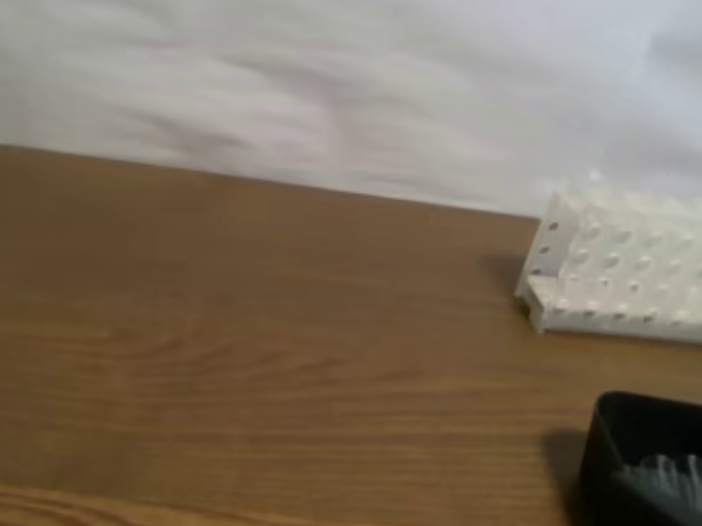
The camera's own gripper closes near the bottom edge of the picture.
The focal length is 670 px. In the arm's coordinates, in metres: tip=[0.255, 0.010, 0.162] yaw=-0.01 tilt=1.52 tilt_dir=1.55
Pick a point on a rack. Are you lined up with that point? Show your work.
Rack: at (667, 265)
Spot straight below the gripper: below the picture
Gap right in the picture ≈ 0.282 m
Gap up in the picture ≈ 0.332 m
Picture right, in the arm's axes = (cos(yaw), sin(yaw)) = (cos(-0.01), sin(-0.01)) = (1.000, -0.010)
Picture up, in the arm's axes = (-sin(yaw), cos(yaw)) = (0.010, 1.000)
Move = gap right · picture right + gap up · picture up = 0.282 · (1.000, -0.010) + 0.332 · (0.010, 1.000) = (0.285, 0.329) m
New position = tip + move = (0.255, 0.010) + (0.285, 0.329) = (0.540, 0.339) m
Distance to move = √(0.285² + 0.329²) = 0.435 m
Lined up (within 0.02 m)? 0.435 ≥ 0.02, so no
